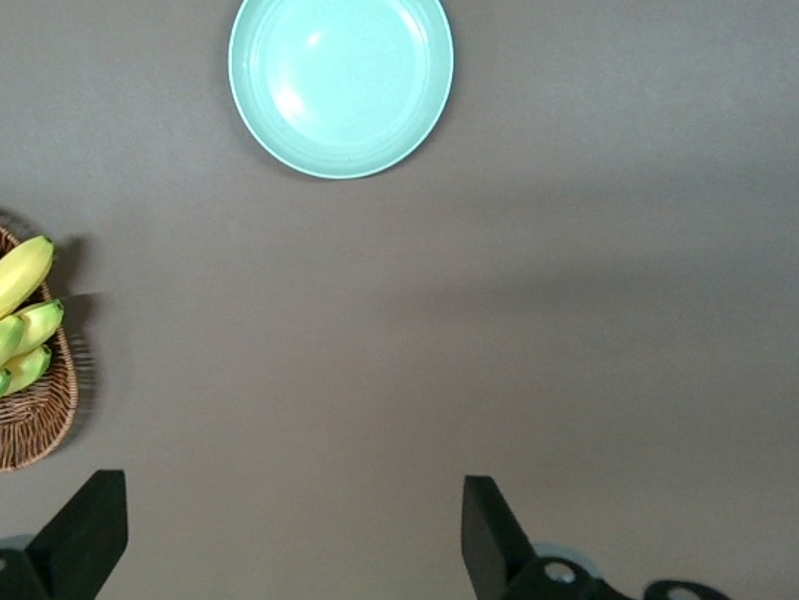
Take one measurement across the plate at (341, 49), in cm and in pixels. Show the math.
Actual span ≈ 19.9 cm
Edges: (229, 59), (452, 59)
Span in pixels = 452 − 229 = 223 px
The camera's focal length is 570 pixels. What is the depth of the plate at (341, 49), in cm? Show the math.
Depth = focal length × actual span / span in pixels = 570 × 19.9 / 223 = 50.9 cm
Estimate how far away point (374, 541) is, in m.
0.641
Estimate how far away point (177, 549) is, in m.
0.646
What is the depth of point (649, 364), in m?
0.591
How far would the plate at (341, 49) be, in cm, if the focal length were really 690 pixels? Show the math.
Depth = focal length × actual span / span in pixels = 690 × 19.9 / 223 = 61.6 cm
